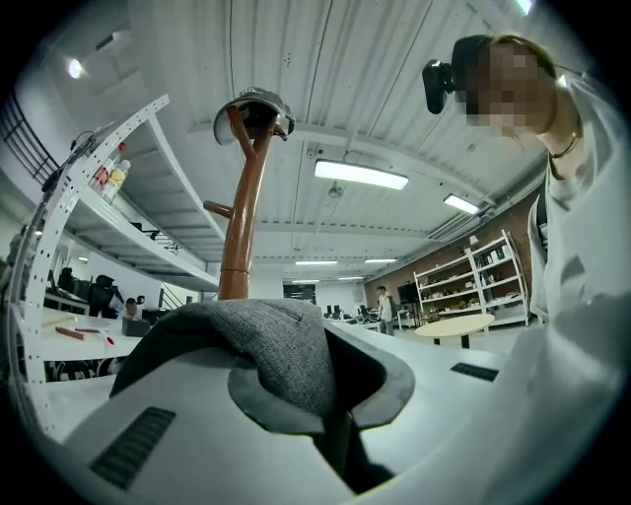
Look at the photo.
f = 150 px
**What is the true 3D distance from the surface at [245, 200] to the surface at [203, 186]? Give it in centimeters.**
Somewhere around 238.7 cm.

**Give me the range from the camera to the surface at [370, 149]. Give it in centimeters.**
It's roughly 137.1 cm from the lens.

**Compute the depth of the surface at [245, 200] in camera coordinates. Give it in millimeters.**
Roughly 179 mm from the viewpoint.

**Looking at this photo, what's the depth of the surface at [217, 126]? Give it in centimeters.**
Approximately 17.1 cm.

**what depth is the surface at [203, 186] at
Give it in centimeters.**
Estimated at 177.6 cm.

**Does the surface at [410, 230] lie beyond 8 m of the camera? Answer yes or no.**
no

